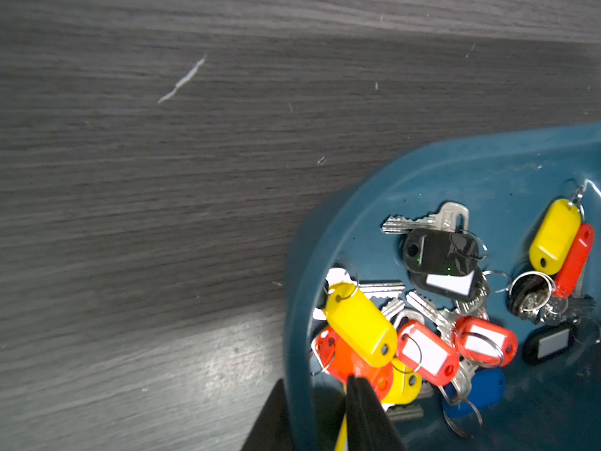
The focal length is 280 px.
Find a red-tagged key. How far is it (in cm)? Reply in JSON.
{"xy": [424, 350], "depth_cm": 13.6}
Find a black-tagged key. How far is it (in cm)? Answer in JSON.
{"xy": [438, 252], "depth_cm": 12.9}
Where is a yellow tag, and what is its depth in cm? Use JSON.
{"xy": [553, 240], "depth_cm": 15.8}
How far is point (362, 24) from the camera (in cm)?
12.1
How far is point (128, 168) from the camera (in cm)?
10.1
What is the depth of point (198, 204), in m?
0.11
